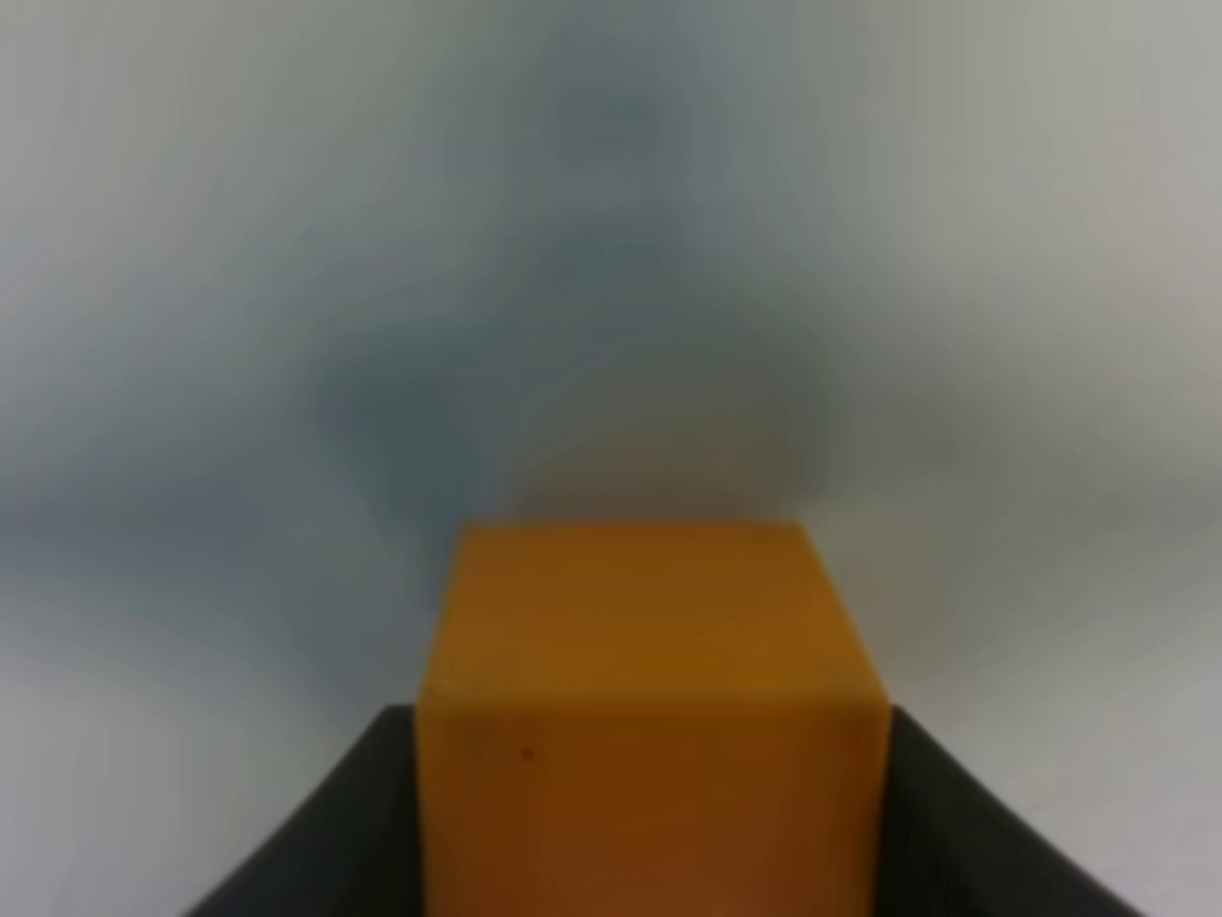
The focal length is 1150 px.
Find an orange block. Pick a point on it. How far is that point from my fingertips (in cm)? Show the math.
Where the fingertips would meet: pixel (653, 748), depth: about 12.4 cm
Orange block: pixel (652, 711), depth: about 10.4 cm
Forward = object depth - fingertip depth = 10.4 - 12.4 = -2.0 cm
Right of the fingertips: about -0.1 cm
Down from the fingertips: about -0.8 cm
Distance = sqrt(forward^2 + right^2 + down^2) = sqrt((-2.0)^2 + (-0.1)^2 + (-0.8)^2) = 2.2 cm
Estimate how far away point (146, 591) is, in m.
0.16
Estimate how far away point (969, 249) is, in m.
0.14
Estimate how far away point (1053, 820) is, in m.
0.17
